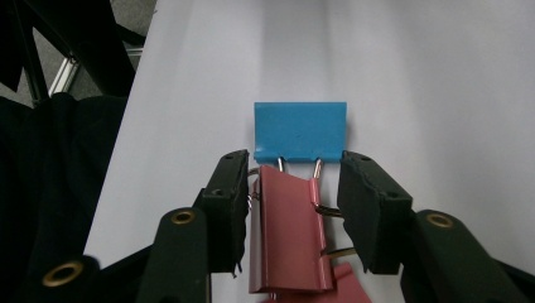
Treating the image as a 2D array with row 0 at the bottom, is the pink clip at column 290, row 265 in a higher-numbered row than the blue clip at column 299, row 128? No
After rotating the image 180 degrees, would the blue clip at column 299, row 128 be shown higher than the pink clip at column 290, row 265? No
